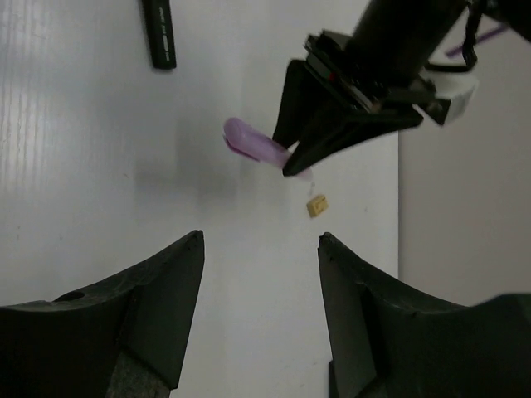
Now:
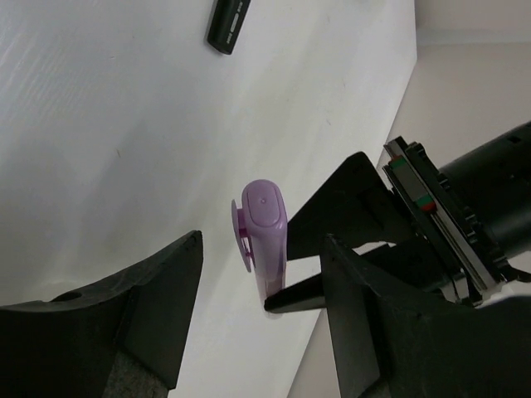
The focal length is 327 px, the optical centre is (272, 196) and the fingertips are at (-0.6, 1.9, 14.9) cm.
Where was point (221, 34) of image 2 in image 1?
[160, 57]
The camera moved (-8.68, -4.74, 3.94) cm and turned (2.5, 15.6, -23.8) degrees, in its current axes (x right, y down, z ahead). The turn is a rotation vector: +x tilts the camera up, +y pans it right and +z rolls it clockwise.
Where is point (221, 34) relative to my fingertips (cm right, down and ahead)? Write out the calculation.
Match in image 1: (160, 57)
Lens distortion: small
Corrected for the turn = (160, 57) rotated by (-2.5, -15.6, 23.8) degrees = (128, 3)
Shift in x = 128 - 221 = -93 px
Pixels from centre = 128 - 272 = -144 px
Depth = (focal length * move right - pixels from centre * move ahead) / shift = (327 * (-8.68) - (-144) * 3.94) / (-93) = (-2838.36 - (-567.36)) / (-93) = -2271 / (-93) = 24.4 cm
Right of the camera = (x - centre x) * depth / focal length = (221 - 272) * 24.4 / 327 = -3.8 cm
Down from the camera = (y - centre y) * depth / focal length = (34 - 196) * 24.4 / 327 = -12.1 cm
From the fingertips = (right, down, depth) - fingertips = (-3.8, -12.1, 24.4) - (-0.6, 1.9, 14.9) = (-3.2, -14.0, 9.5) cm
Is that point where the fingertips would close? no
